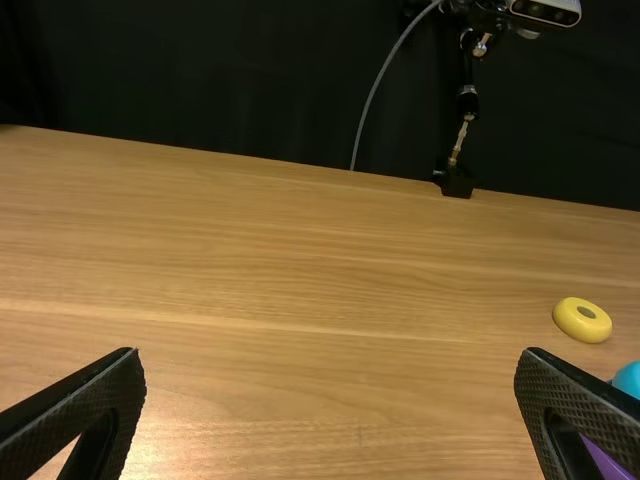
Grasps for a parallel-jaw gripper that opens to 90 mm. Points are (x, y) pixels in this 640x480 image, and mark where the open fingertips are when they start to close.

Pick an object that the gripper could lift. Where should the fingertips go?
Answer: [[542, 304], [617, 347]]

